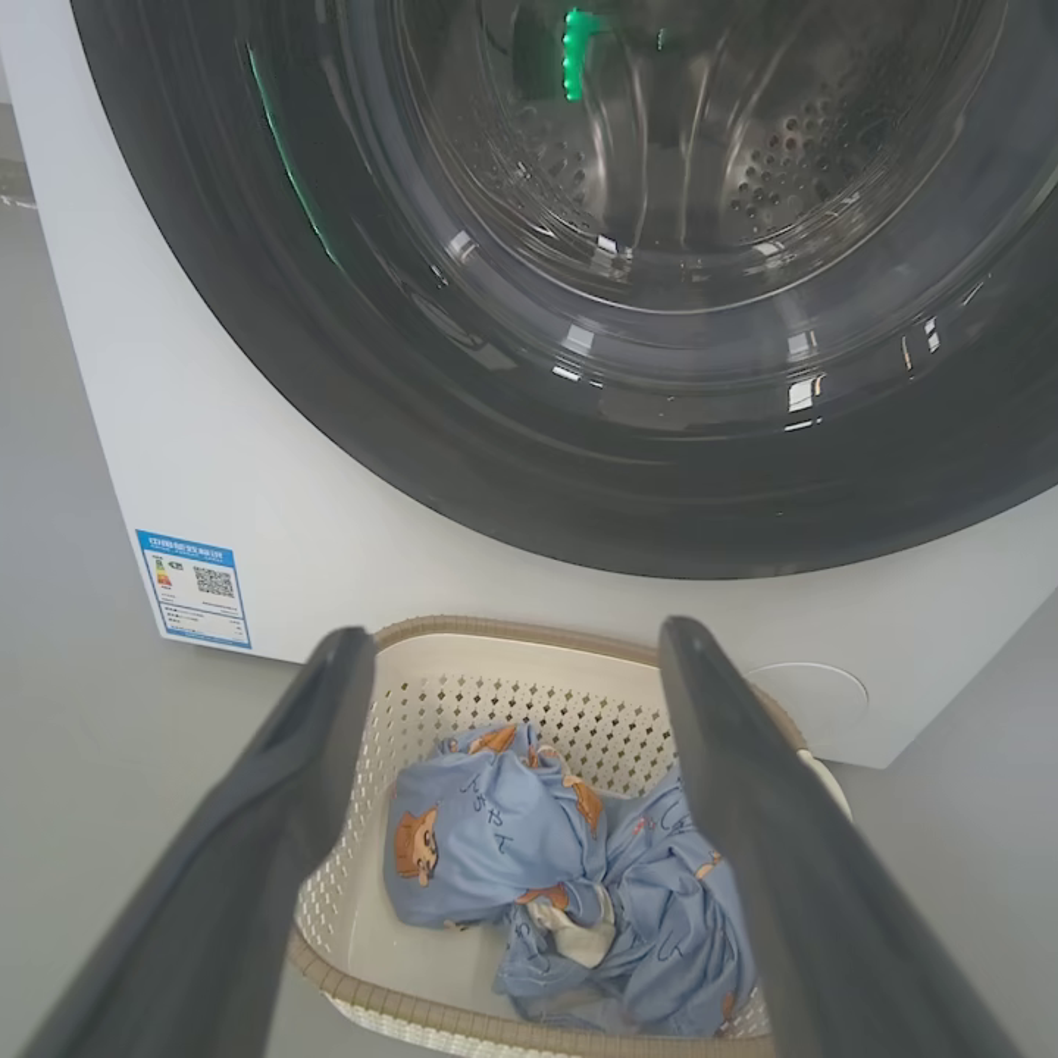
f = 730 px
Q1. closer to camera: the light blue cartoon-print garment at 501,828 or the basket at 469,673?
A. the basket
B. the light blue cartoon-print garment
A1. B. the light blue cartoon-print garment

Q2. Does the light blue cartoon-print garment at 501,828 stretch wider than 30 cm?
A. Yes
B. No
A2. B. No

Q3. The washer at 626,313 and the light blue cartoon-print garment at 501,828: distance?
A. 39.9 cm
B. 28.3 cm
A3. B. 28.3 cm

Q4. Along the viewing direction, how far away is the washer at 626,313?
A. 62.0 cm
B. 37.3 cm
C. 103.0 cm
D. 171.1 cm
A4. B. 37.3 cm

